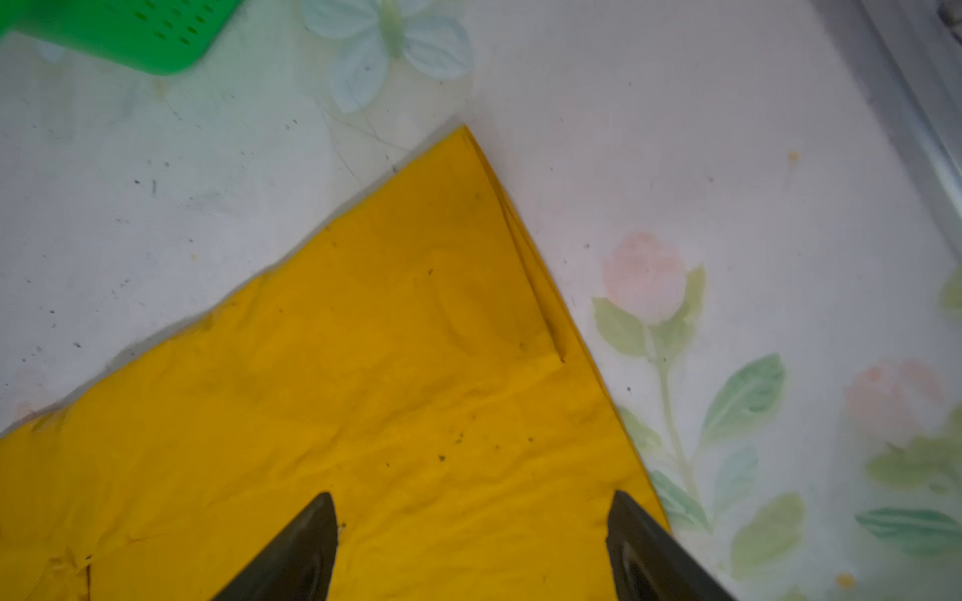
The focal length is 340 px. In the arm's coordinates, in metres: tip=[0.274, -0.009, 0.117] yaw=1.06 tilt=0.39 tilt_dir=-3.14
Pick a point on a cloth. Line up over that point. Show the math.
Cloth: at (389, 376)
Going straight down, the gripper lands at: (503, 386)
Error right in the picture ≈ -0.071 m
Error up in the picture ≈ 0.002 m
Picture right, in the arm's axes = (cos(yaw), sin(yaw)) = (cos(1.06), sin(1.06)) = (0.489, 0.872)
Picture up, in the arm's axes = (-sin(yaw), cos(yaw)) = (-0.872, 0.489)
Move = error right × picture right + error up × picture up = -0.071 × (0.489, 0.872) + 0.002 × (-0.872, 0.489) = (-0.036, -0.061) m
New position = tip + move = (0.274, -0.009) + (-0.036, -0.061) = (0.238, -0.070) m
Distance to move = √((-0.036)² + (-0.061)²) = 0.071 m
Lined up before the move (within 0.02 m)? 0.071 ≥ 0.02, so no
